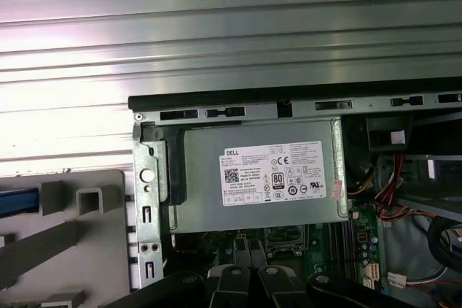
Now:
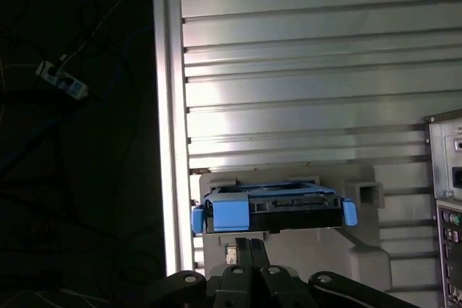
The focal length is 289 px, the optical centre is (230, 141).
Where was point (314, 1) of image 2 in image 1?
[74, 11]
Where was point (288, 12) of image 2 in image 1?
[48, 22]
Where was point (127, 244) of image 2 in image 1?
hidden
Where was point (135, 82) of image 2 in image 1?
hidden
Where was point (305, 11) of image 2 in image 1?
[65, 21]
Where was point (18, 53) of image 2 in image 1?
out of view
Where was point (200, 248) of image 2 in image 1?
out of view
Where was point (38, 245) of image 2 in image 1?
out of view
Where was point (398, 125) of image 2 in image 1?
hidden
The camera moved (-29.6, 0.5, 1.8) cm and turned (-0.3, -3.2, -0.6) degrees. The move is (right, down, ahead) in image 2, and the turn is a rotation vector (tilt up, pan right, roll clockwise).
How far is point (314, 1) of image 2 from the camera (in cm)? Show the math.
Same point in image 1: (74, 11)
Lens distortion: small
With the camera's turn undone = (74, 11) rotated by (0.3, 3.2, 0.6) degrees = (95, 11)
Shift in x = 95 - 314 = -219 px
Pixels from centre = 95 - 230 = -135 px
Depth = (focal length * move right - pixels from centre * move ahead) / shift = (289 * (-29.6) - (-135) * 1.8) / (-219) = (-8554.4 - (-243)) / (-219) = -8311.4 / (-219) = 38.0 cm
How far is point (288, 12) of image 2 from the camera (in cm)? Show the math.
Same point in image 1: (48, 22)
Lens distortion: small
With the camera's turn undone = (48, 22) rotated by (0.3, 3.2, 0.6) degrees = (71, 22)
Shift in x = 71 - 288 = -217 px
Pixels from centre = 71 - 230 = -159 px
Depth = (focal length * move right - pixels from centre * move ahead) / shift = (289 * (-29.6) - (-159) * 1.8) / (-217) = (-8554.4 - (-286.2)) / (-217) = -8268.2 / (-217) = 38.1 cm
